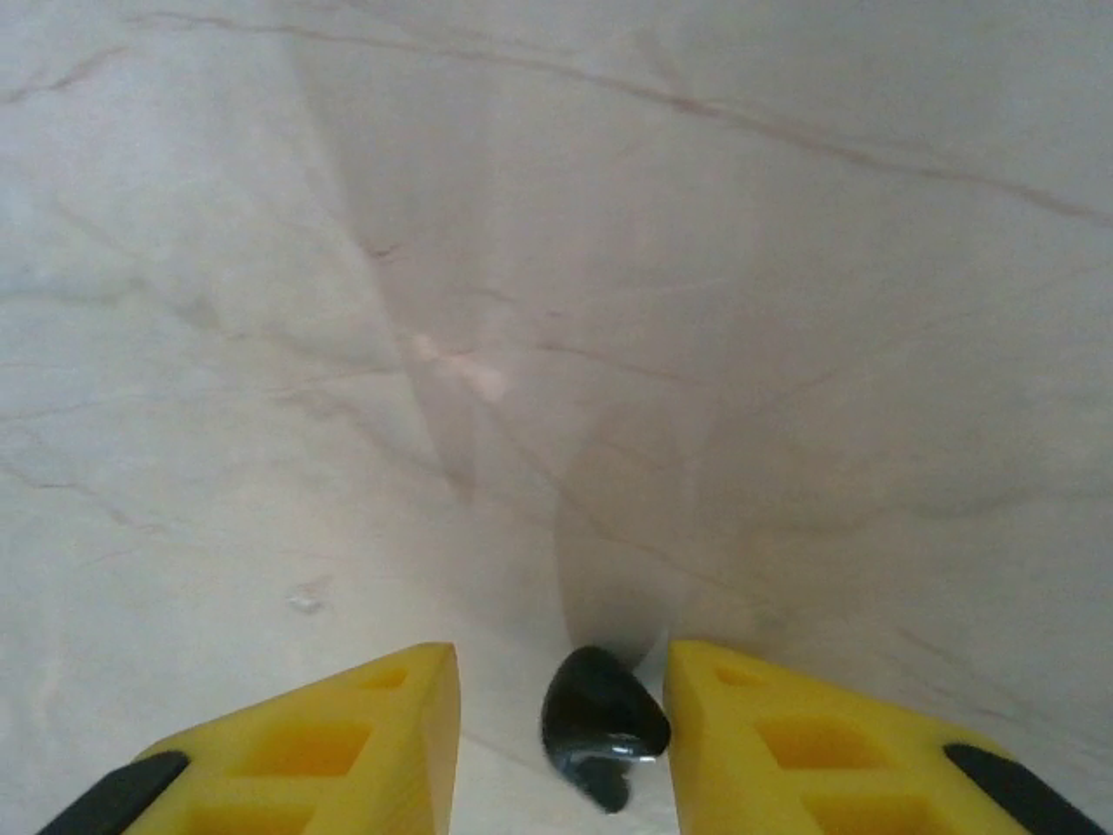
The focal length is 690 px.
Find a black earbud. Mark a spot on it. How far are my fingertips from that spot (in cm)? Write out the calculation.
Where the fingertips would meet: pixel (559, 677), depth ≈ 9.3 cm
Black earbud: pixel (600, 717), depth ≈ 8.6 cm
Ahead = object depth - fingertip depth = 8.6 - 9.3 = -0.7 cm
Right of the fingertips ≈ 0.5 cm
Down from the fingertips ≈ 0.2 cm
Straight-line distance = √(ahead² + right² + down²) = √((-0.7)² + 0.5² + 0.2²) = 0.9 cm
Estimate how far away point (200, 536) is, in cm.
11.5
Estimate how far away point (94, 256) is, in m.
0.098
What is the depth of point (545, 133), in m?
0.071
